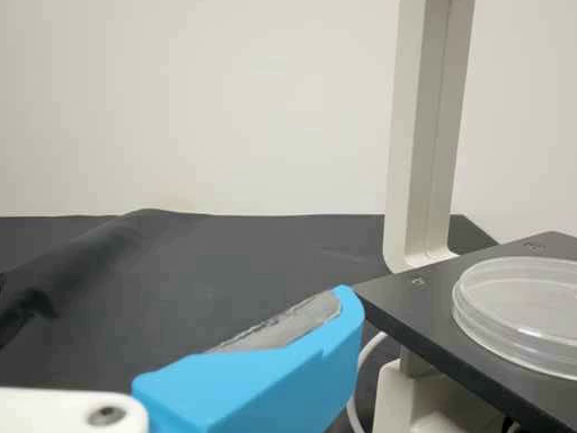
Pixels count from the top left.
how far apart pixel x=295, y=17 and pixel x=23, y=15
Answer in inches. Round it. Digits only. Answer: 17
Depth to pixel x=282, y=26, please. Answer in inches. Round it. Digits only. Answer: 30
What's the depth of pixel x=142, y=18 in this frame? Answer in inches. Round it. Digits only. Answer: 30
